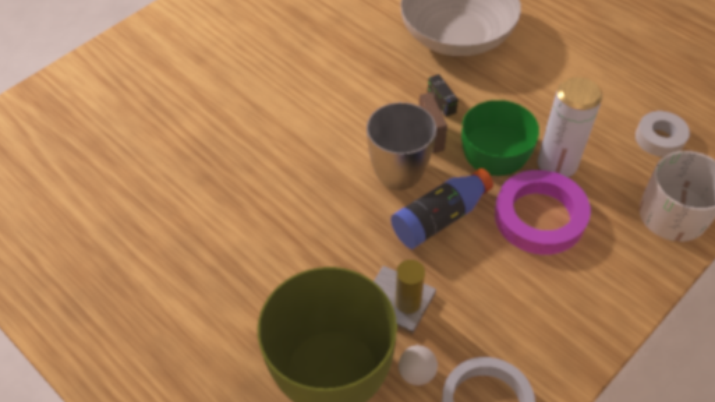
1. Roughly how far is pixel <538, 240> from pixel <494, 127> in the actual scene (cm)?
20.4
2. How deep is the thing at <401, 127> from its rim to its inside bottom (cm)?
7.8
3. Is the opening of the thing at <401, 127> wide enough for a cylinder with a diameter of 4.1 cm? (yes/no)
yes
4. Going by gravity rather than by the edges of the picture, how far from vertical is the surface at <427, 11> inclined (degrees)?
57
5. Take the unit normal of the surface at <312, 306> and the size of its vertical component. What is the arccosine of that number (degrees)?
80
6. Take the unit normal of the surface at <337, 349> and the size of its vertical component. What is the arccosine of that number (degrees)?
0
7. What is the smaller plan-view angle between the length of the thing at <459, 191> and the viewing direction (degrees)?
55
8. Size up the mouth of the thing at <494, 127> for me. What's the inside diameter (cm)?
9.8
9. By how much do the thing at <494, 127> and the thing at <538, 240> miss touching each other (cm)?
1.3
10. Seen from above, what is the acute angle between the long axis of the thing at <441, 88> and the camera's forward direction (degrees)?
24
